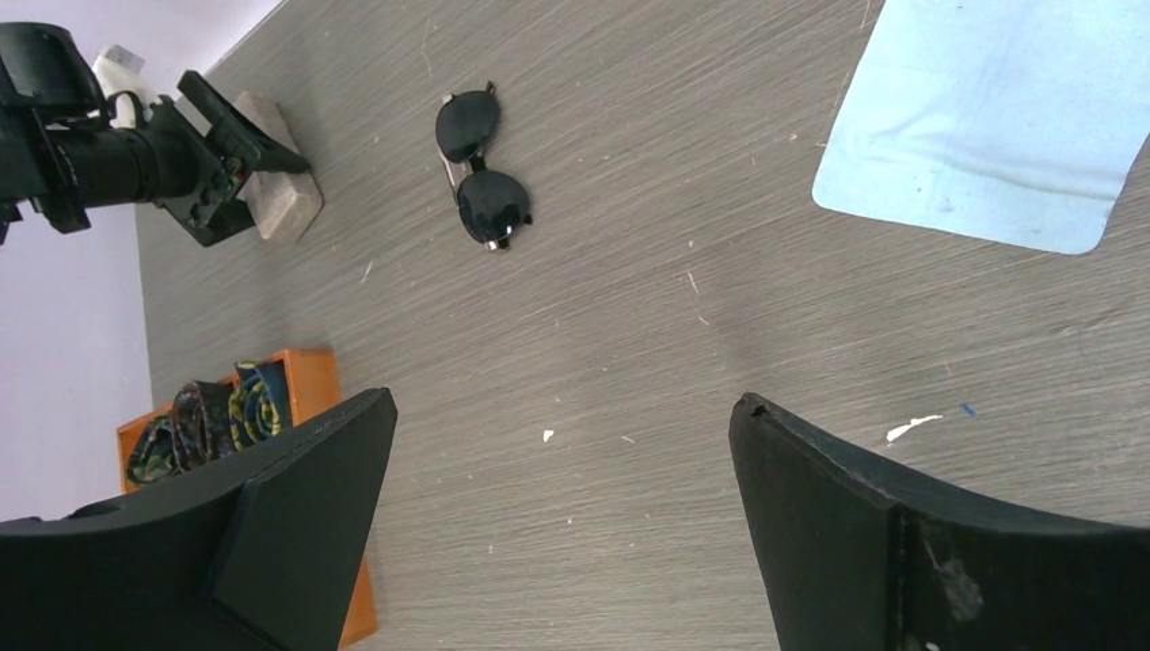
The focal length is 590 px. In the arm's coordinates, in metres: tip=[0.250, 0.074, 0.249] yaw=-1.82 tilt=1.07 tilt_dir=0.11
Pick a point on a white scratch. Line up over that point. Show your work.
White scratch: pixel (899, 430)
Spot straight below the gripper: (773, 393)
Offset right in the image ≈ 0.066 m
Offset up in the image ≈ -0.019 m
Image right, in the arm's axes = (cos(yaw), sin(yaw)) = (cos(-1.82), sin(-1.82)) = (-0.247, -0.969)
Image up, in the arm's axes = (-sin(yaw), cos(yaw)) = (0.969, -0.247)
Move = offset right × image right + offset up × image up = 0.066 × (-0.247, -0.969) + (-0.019) × (0.969, -0.247) = (-0.035, -0.059) m
Target = tip + move = (0.250, 0.074) + (-0.035, -0.059) = (0.215, 0.015) m
Length of the move = √((-0.035)² + (-0.059)²) = 0.069 m
Lined up before moving (within 0.02 m)? 0.069 ≥ 0.02, so no
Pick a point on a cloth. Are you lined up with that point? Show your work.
Cloth: pixel (992, 125)
Spot straight below the gripper: (773, 393)
Offset right in the image ≈ 0.114 m
Offset up in the image ≈ 0.138 m
Image right, in the arm's axes = (cos(yaw), sin(yaw)) = (cos(-1.82), sin(-1.82)) = (-0.247, -0.969)
Image up, in the arm's axes = (-sin(yaw), cos(yaw)) = (0.969, -0.247)
Move = offset right × image right + offset up × image up = 0.114 × (-0.247, -0.969) + 0.138 × (0.969, -0.247) = (0.106, -0.145) m
Target = tip + move = (0.250, 0.074) + (0.106, -0.145) = (0.356, -0.071) m
Length of the move = √(0.106² + (-0.145)²) = 0.180 m
Lined up (within 0.02 m)? 0.180 ≥ 0.02, so no
